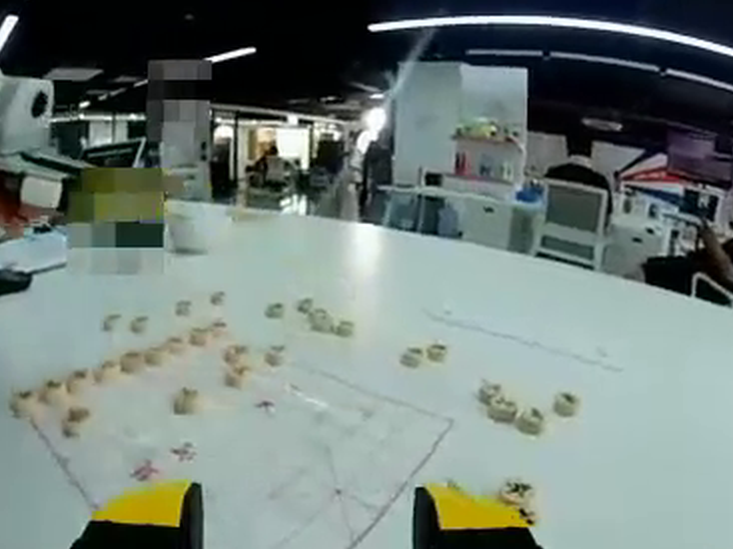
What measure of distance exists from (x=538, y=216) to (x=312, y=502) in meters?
2.828

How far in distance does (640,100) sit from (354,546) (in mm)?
6186

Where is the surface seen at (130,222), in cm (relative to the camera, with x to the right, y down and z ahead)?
(-17.1, -4.0, 27.3)

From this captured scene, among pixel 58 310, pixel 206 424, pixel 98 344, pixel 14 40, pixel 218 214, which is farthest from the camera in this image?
pixel 14 40

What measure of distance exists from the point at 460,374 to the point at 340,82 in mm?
5451

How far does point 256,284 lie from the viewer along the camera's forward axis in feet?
2.111

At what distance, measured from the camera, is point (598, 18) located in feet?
9.558

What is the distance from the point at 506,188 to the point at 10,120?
3.947 m

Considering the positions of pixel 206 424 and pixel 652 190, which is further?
pixel 652 190

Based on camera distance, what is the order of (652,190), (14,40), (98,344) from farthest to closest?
1. (652,190)
2. (14,40)
3. (98,344)

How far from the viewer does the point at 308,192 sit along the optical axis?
17.547 feet

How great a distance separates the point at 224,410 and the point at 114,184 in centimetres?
19.9

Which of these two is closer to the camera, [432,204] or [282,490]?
[282,490]

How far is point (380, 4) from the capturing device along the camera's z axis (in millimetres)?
3522

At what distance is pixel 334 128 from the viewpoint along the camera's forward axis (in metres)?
5.385

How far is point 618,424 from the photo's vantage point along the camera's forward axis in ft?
1.080

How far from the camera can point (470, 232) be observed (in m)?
3.305

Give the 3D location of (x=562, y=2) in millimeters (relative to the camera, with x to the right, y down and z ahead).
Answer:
(1827, -2390, 2876)

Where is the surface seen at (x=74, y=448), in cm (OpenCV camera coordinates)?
(-20.7, 12.7, 23.2)

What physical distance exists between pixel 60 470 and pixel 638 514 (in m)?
0.405

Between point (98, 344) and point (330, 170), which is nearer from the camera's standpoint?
point (98, 344)

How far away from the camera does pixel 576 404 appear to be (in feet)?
1.128

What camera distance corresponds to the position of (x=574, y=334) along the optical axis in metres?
0.542
